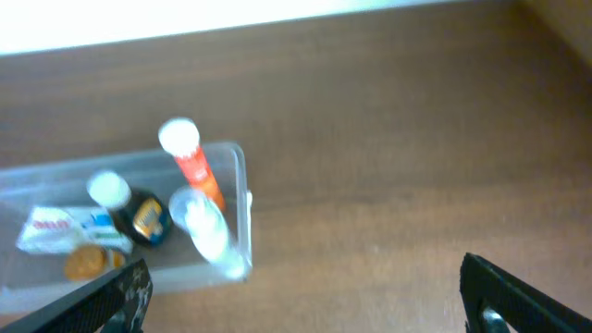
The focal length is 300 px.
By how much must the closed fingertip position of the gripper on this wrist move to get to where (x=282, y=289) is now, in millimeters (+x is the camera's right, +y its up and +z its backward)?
(-12, -104, -238)

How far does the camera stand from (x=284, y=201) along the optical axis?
39.1 centimetres

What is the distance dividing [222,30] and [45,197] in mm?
420

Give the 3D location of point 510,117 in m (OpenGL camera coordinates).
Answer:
(0.329, 0.072, -0.452)

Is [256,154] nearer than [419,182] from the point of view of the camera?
No

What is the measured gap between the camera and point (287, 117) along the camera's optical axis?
0.47 metres

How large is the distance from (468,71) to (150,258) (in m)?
0.56

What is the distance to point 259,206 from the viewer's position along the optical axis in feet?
1.27

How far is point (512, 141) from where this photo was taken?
42.8 centimetres

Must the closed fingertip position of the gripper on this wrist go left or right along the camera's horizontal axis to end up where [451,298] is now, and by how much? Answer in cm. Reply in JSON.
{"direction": "right", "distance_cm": 17.1}

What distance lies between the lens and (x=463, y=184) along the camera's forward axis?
394 mm

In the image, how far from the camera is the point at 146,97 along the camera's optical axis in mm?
506

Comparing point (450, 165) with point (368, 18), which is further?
point (368, 18)

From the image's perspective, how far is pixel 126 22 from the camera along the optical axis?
56.7 centimetres

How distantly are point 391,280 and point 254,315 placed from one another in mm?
155

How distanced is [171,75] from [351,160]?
1.167ft

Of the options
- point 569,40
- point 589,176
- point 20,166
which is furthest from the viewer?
point 569,40

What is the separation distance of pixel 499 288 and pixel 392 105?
1.414 ft

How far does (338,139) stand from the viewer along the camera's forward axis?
1.452 feet

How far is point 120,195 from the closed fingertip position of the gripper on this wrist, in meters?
0.25

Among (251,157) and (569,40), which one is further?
(569,40)

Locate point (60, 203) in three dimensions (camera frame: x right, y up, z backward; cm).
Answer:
(-29.8, -4.8, -38.0)

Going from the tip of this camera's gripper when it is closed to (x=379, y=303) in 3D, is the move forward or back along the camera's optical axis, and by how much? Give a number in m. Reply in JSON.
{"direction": "forward", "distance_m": 0.227}

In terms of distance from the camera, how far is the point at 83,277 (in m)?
0.30

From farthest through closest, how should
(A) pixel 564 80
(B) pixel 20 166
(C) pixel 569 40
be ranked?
1. (C) pixel 569 40
2. (A) pixel 564 80
3. (B) pixel 20 166

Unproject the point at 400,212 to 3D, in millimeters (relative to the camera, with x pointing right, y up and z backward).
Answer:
(134, -59, -377)

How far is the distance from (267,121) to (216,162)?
153 mm
